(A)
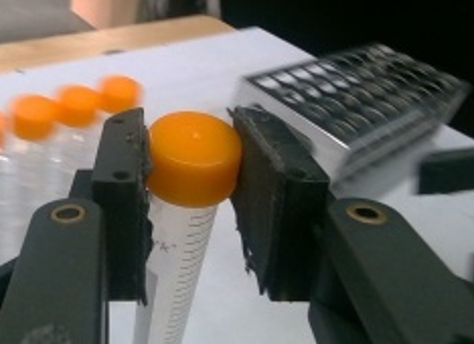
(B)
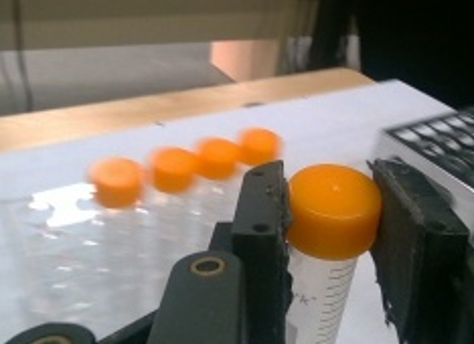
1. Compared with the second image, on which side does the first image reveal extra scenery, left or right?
Right
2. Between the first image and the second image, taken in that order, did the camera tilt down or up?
Up
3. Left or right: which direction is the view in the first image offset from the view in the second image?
Right
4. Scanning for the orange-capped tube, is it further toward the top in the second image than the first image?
No
